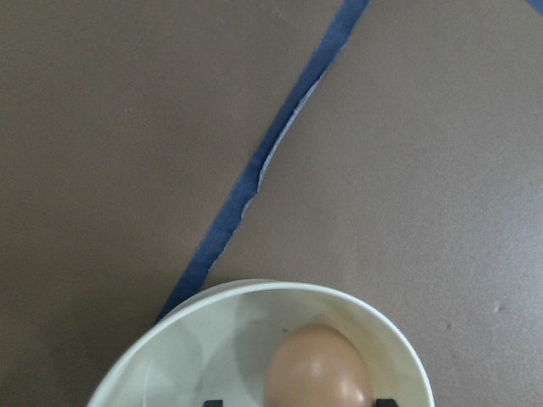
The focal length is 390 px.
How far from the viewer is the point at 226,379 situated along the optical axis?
0.175 meters

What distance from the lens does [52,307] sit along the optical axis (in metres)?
0.154

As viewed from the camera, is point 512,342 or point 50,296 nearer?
point 50,296

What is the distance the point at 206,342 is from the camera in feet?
0.558

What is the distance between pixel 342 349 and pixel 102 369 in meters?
0.099

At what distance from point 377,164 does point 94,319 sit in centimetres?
13.7

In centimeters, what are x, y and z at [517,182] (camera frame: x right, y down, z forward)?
(12.2, -1.2, 19.6)

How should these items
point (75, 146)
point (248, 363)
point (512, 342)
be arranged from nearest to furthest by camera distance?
point (75, 146)
point (248, 363)
point (512, 342)

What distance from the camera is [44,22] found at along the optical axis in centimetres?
14.4

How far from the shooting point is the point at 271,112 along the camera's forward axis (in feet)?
0.545

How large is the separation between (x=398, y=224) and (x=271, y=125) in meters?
0.075

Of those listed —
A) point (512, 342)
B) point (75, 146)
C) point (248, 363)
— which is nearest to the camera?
point (75, 146)

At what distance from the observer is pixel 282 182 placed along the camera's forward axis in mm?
170

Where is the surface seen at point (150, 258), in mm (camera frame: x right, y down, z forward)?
(-49, 21, 160)

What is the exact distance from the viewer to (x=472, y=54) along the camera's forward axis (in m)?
0.184

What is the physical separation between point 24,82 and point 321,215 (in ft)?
0.417

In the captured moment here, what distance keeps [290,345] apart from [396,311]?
56 mm

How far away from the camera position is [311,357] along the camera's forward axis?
0.528ft

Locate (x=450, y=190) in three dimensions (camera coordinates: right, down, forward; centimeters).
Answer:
(8.5, -0.7, 18.8)

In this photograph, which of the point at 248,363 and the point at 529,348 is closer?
the point at 248,363

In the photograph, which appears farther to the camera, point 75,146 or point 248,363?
point 248,363

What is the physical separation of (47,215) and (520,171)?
8.48 inches

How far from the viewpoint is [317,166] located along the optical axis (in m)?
0.172
